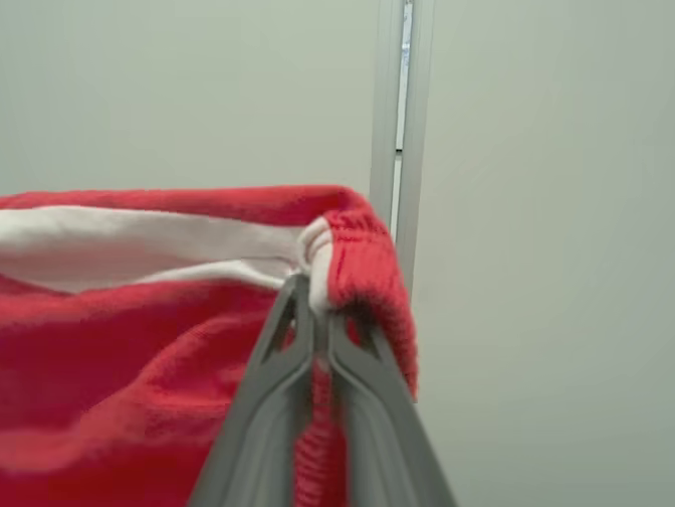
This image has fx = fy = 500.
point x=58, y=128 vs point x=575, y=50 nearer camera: Point x=575, y=50.
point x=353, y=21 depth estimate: 0.663 m.
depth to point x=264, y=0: 0.686 m.
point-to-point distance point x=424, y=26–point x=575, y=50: 0.182 m.
